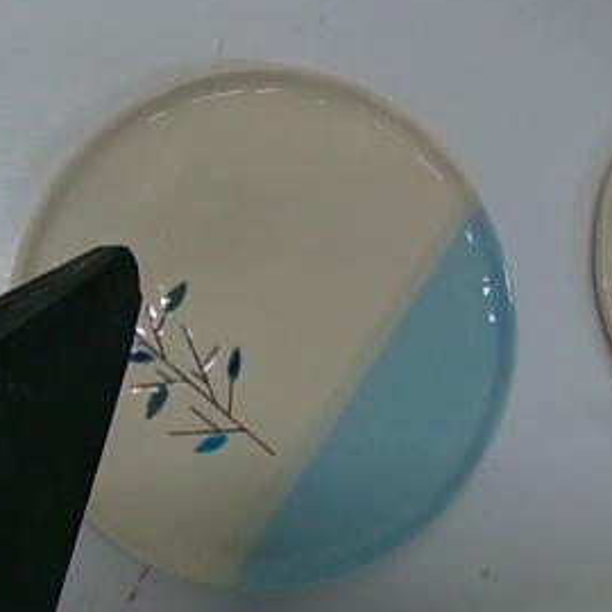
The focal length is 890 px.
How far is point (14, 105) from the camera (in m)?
0.34
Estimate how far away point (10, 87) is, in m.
0.34
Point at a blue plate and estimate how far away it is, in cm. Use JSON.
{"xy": [279, 325], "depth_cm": 35.9}
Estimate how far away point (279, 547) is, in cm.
33.8
